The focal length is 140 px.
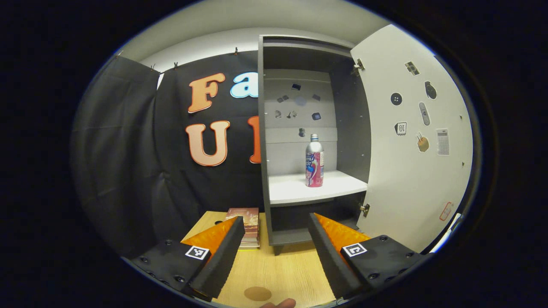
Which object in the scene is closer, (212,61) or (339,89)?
(339,89)

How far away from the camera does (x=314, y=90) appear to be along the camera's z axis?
2.059 feet

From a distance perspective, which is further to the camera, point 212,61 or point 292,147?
point 212,61

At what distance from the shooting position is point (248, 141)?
81.2 cm

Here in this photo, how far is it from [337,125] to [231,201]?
85.1 centimetres

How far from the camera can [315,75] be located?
615 mm

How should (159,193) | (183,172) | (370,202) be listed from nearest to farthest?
(370,202) → (159,193) → (183,172)

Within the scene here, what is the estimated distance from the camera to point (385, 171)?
1.009ft

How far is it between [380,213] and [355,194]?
160 millimetres

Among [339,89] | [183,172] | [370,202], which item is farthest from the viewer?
[183,172]

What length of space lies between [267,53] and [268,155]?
53.6 cm

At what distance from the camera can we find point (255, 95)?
2.626 feet

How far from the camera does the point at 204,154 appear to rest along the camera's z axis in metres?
0.82

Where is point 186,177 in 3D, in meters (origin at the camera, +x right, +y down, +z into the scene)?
(-0.641, 0.184, 0.853)

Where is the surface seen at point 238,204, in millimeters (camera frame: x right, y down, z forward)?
(-242, 392, 881)

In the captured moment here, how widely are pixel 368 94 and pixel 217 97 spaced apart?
84.6 cm

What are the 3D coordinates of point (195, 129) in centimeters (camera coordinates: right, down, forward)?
(-51.0, -19.3, 79.1)

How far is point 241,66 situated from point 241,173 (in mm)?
860

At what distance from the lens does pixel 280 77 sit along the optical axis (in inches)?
24.01

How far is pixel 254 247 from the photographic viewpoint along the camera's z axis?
47.3 centimetres

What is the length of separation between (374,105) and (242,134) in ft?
2.32

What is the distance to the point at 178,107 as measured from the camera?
0.76 metres
